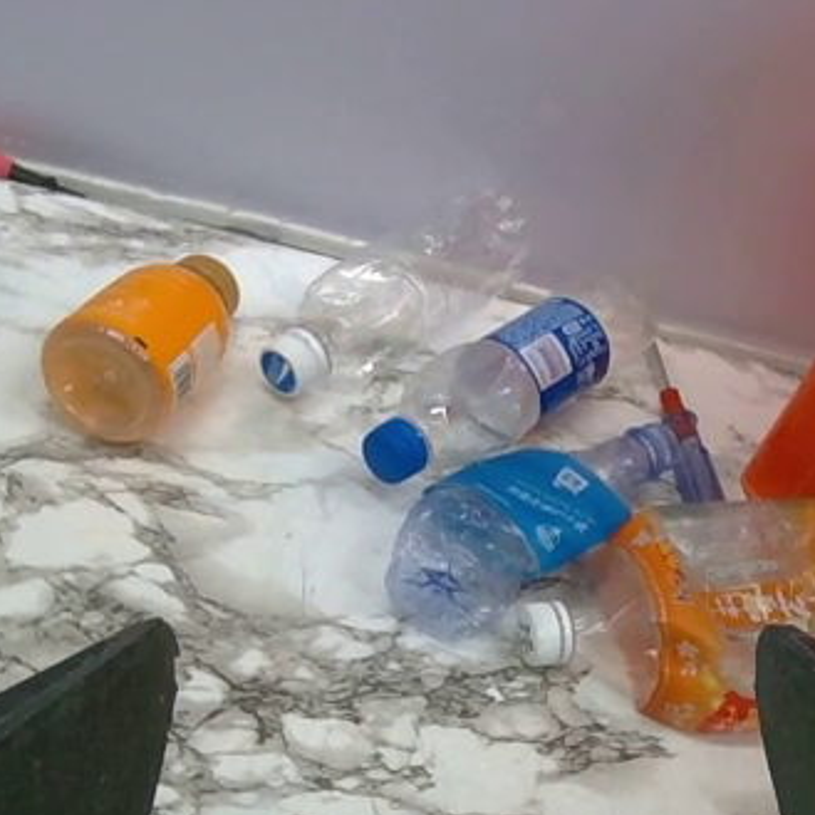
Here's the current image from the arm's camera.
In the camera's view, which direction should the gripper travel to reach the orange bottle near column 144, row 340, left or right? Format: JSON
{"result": "left"}
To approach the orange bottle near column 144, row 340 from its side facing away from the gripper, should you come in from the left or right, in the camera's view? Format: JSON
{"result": "left"}
